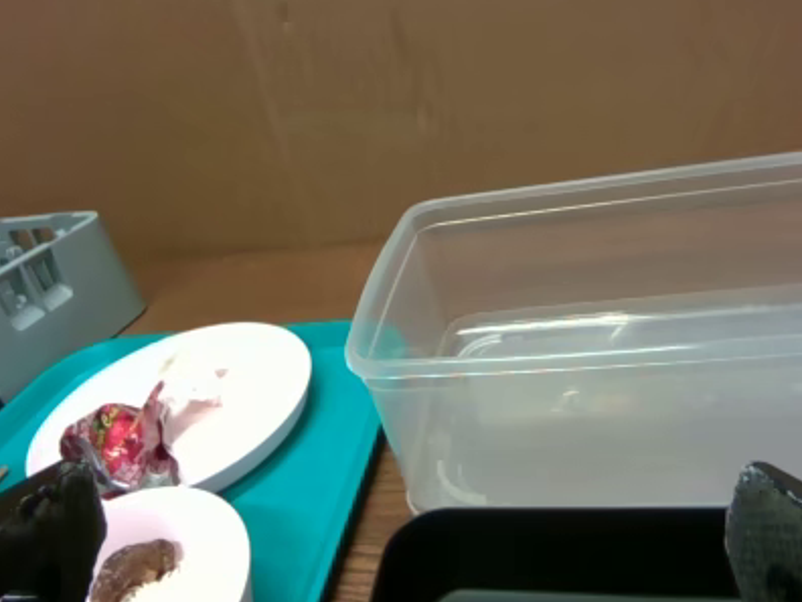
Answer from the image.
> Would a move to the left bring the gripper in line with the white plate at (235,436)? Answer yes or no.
yes
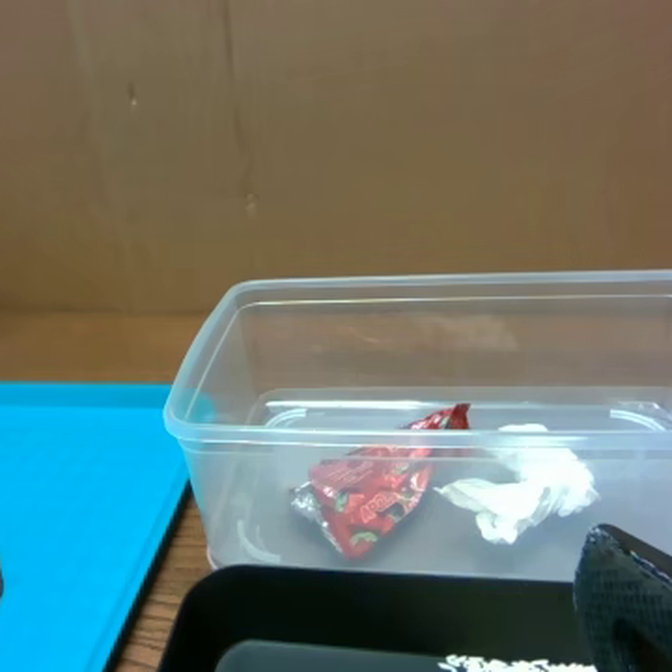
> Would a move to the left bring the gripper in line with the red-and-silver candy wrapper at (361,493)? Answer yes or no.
no
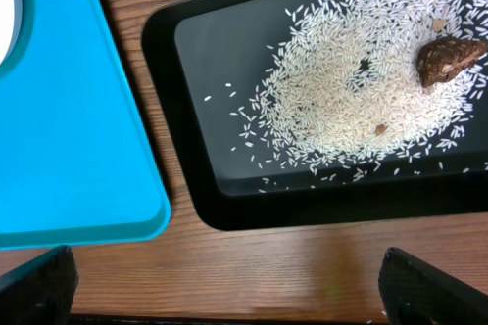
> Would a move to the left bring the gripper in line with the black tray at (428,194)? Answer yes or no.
no
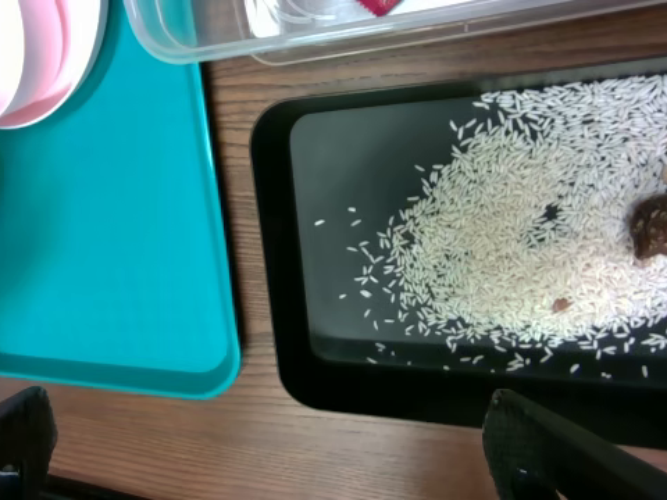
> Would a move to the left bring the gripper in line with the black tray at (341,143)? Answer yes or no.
no
